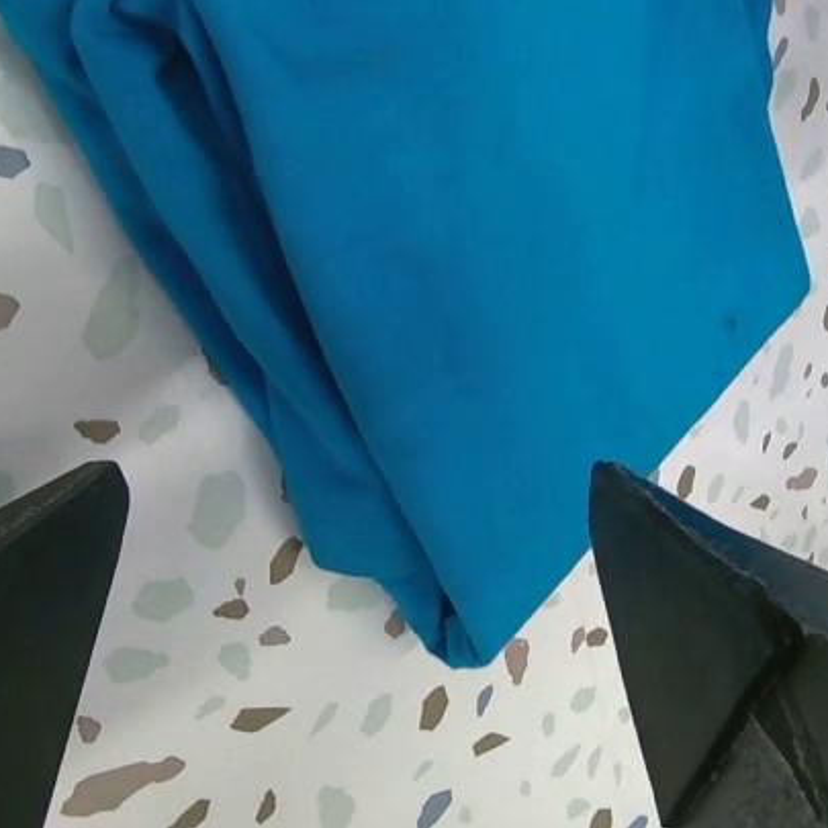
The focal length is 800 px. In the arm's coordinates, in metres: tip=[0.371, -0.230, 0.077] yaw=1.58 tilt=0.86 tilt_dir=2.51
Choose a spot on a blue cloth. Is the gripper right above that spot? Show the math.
Blue cloth: pixel (418, 113)
Going straight down, the gripper lands at: (214, 402)
Offset right in the picture ≈ 0.030 m
Offset up in the picture ≈ 0.069 m
Picture right, in the arm's axes = (cos(yaw), sin(yaw)) = (cos(1.58), sin(1.58)) = (-0.009, 1.000)
Picture up, in the arm's axes = (-sin(yaw), cos(yaw)) = (-1.000, -0.009)
Move = offset right × picture right + offset up × picture up = 0.030 × (-0.009, 1.000) + 0.069 × (-1.000, -0.009) = (-0.069, 0.029) m
New position = tip + move = (0.371, -0.230) + (-0.069, 0.029) = (0.302, -0.201) m
Length of the move = √((-0.069)² + 0.029²) = 0.075 m
Lined up (within 0.02 m)? 0.075 ≥ 0.02, so no
